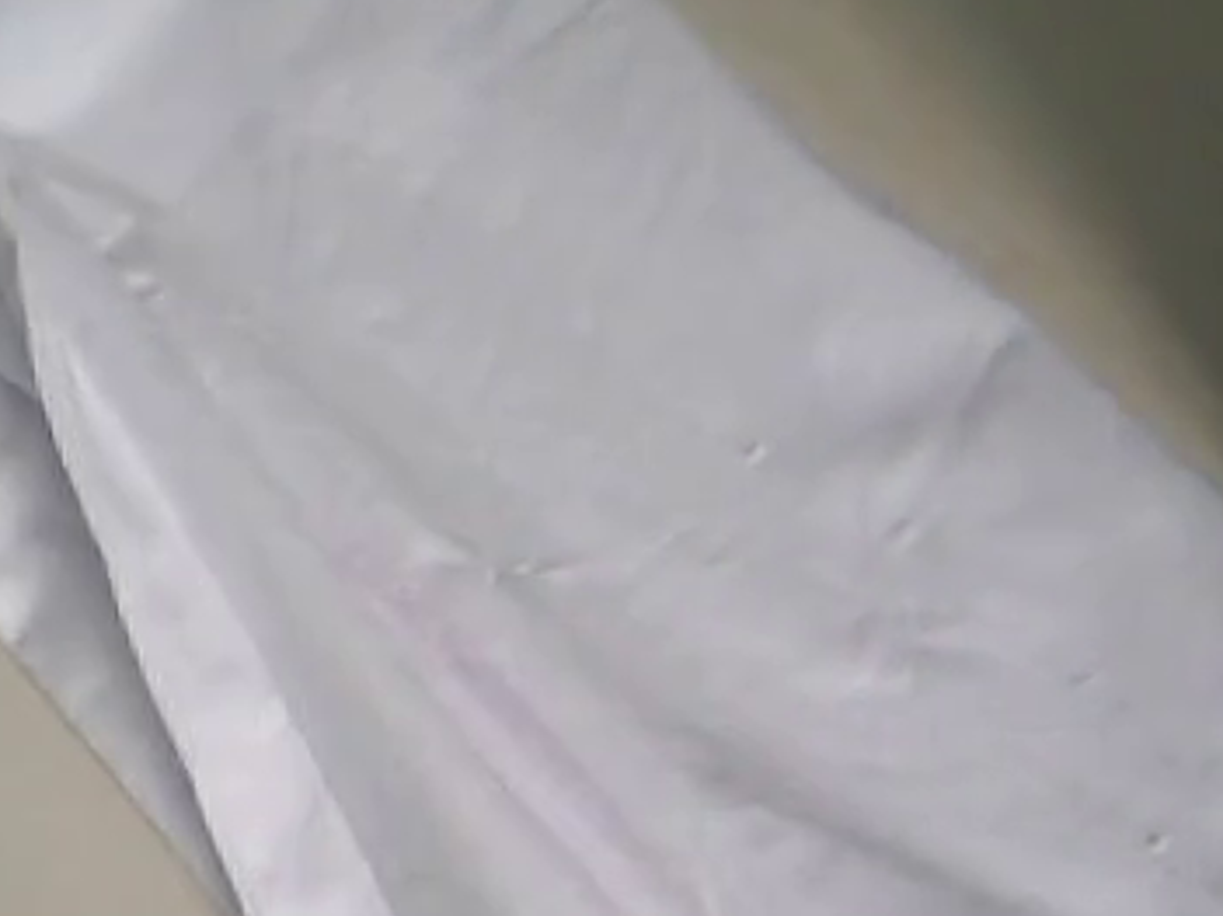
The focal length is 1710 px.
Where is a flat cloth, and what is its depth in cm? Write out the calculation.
Location: (778, 607)
Opposite edges: (178, 850), (841, 188)
Apparent size = sqrt((841 - 178)^2 + (850 - 188)^2) = 937 px
Physical size ≈ 18.9 cm
Distance from the camera = focal length * physical size / apparent size = 1710 * 18.9 / 937 = 34.5 cm
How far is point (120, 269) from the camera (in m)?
0.36
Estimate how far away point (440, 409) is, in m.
0.35
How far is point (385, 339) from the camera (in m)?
0.35
